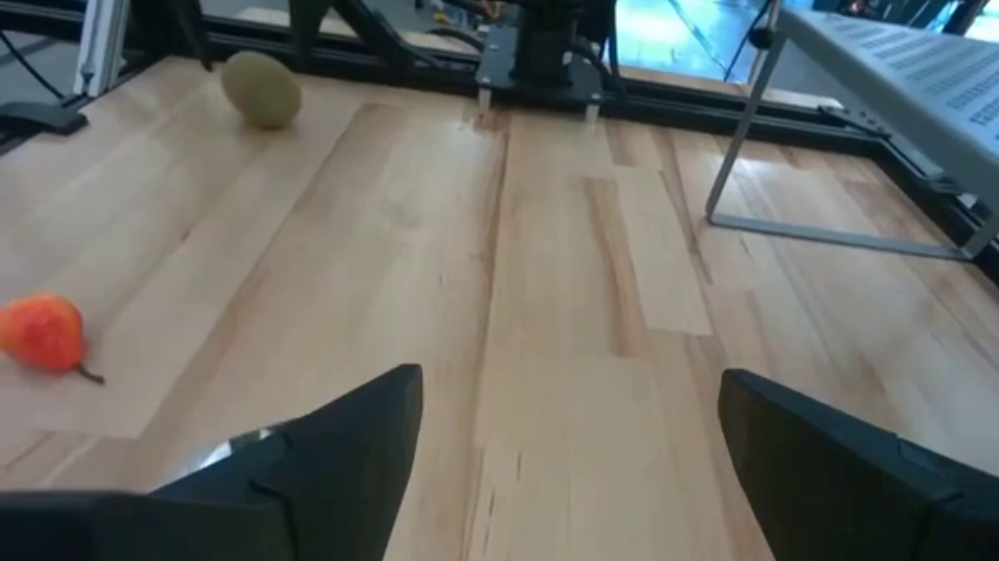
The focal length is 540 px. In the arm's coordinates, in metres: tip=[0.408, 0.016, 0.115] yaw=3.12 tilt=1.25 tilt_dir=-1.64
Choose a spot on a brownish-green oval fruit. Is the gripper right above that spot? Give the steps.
Brownish-green oval fruit: pixel (261, 89)
Spot straight below the gripper: below the image
Offset right in the image: about -0.208 m
Offset up in the image: about 0.346 m
Image right, in the arm's axes = (cos(yaw), sin(yaw)) = (cos(3.12), sin(3.12)) = (-1.000, 0.022)
Image up, in the arm's axes = (-sin(yaw), cos(yaw)) = (-0.022, -1.000)
Move = offset right * image right + offset up * image up = -0.208 * (-1.000, 0.022) + 0.346 * (-0.022, -1.000) = (0.200, -0.351) m
Target = tip + move = (0.408, 0.016) + (0.200, -0.351) = (0.608, -0.335) m
Length of the move = sqrt(0.200^2 + (-0.351)^2) = 0.404 m
Lined up (within 0.02 m)? 0.404 >= 0.02, so no
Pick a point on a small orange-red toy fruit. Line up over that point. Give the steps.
Small orange-red toy fruit: pixel (42, 341)
Spot straight below the gripper: below the image
Offset right in the image: about -0.211 m
Offset up in the image: about 0.096 m
Image right, in the arm's axes = (cos(yaw), sin(yaw)) = (cos(3.12), sin(3.12)) = (-1.000, 0.022)
Image up, in the arm's axes = (-sin(yaw), cos(yaw)) = (-0.022, -1.000)
Move = offset right * image right + offset up * image up = -0.211 * (-1.000, 0.022) + 0.096 * (-0.022, -1.000) = (0.209, -0.101) m
Target = tip + move = (0.408, 0.016) + (0.209, -0.101) = (0.617, -0.085) m
Length of the move = sqrt(0.209^2 + (-0.101)^2) = 0.232 m
Lined up to begin with (within 0.02 m)? 0.232 >= 0.02, so no
